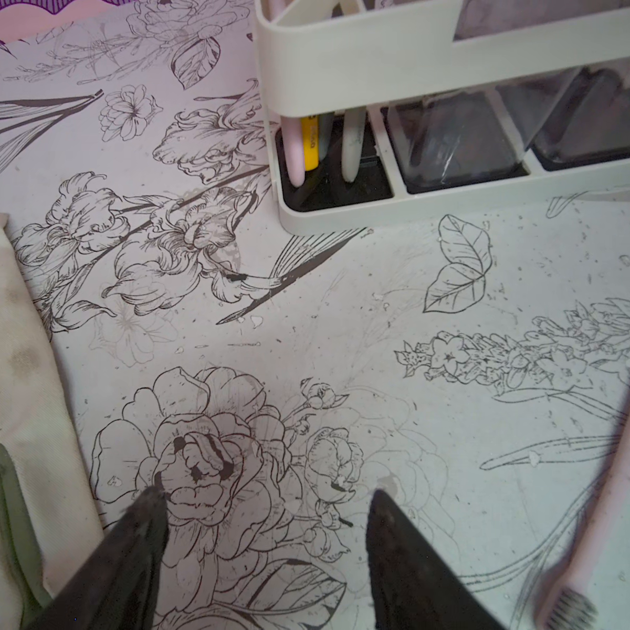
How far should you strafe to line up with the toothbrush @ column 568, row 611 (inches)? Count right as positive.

4.4

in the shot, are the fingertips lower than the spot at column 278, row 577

no

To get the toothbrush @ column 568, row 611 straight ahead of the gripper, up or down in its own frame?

down

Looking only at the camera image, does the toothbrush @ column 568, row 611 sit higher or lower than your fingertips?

lower

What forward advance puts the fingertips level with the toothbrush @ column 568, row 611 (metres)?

0.007

